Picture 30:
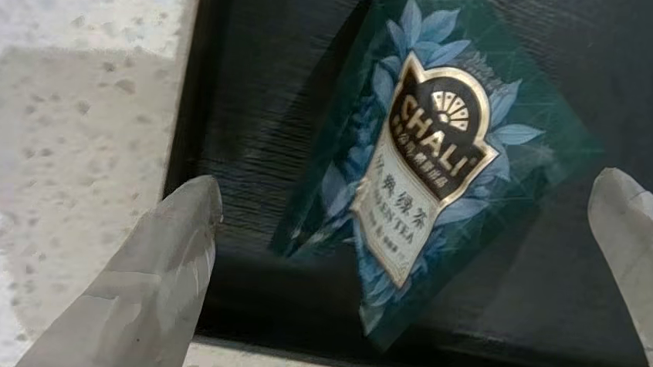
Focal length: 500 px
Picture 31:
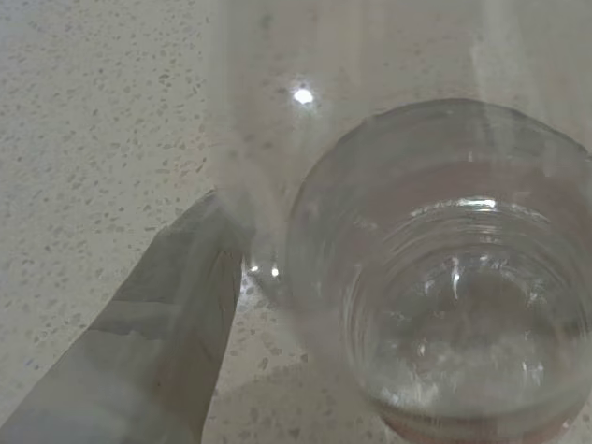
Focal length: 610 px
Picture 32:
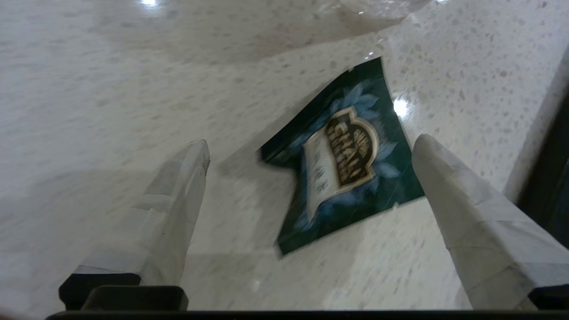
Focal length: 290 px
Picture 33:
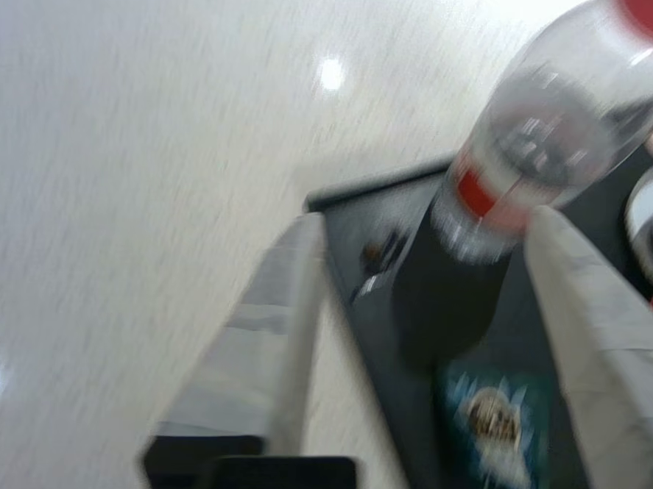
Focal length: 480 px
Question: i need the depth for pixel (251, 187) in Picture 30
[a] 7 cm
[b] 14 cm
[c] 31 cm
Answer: [b] 14 cm

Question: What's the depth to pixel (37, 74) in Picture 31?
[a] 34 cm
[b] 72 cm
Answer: [a] 34 cm

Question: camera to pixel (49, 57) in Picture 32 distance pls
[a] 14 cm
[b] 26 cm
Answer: [a] 14 cm

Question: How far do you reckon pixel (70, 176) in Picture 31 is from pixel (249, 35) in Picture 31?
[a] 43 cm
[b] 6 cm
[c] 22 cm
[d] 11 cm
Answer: [d] 11 cm

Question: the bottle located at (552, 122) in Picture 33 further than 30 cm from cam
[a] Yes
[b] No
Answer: [b] No

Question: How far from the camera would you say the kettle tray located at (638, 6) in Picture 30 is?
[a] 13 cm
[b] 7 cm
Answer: [a] 13 cm

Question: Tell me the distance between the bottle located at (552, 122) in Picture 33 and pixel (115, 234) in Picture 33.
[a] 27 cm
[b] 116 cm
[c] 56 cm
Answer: [a] 27 cm

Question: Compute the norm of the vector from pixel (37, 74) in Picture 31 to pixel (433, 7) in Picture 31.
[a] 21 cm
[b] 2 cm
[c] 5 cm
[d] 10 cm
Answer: [a] 21 cm

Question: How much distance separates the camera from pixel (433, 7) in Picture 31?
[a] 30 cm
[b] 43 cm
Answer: [a] 30 cm

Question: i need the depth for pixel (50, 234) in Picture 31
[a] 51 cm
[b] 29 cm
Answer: [b] 29 cm

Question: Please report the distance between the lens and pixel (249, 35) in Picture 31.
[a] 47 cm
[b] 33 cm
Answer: [b] 33 cm

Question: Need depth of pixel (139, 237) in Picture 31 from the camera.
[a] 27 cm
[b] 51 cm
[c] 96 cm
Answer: [a] 27 cm

